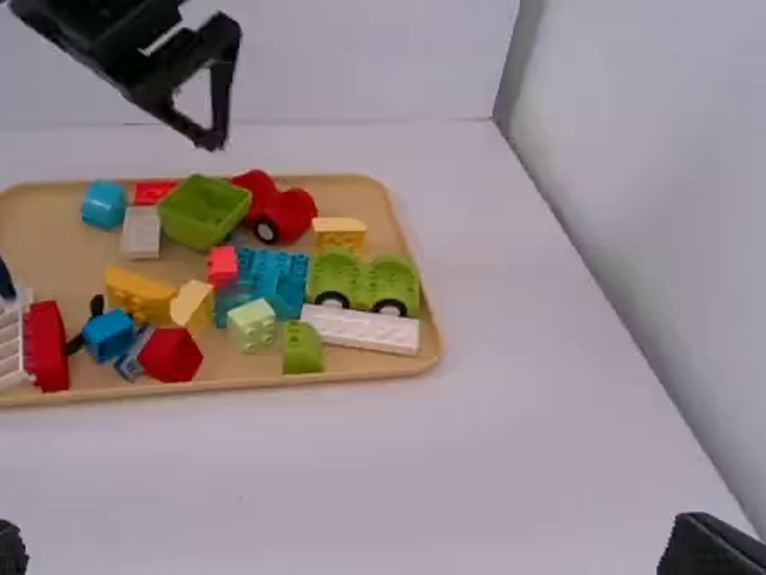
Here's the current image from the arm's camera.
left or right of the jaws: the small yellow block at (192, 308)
Hmm, left.

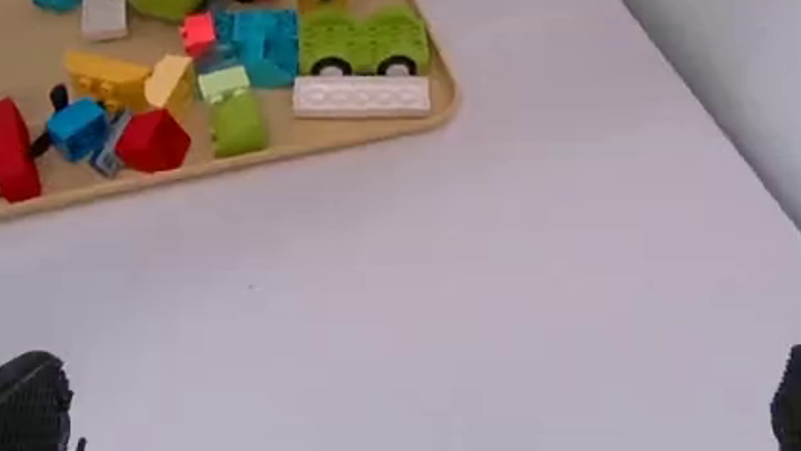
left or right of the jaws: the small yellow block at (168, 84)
Hmm, left.

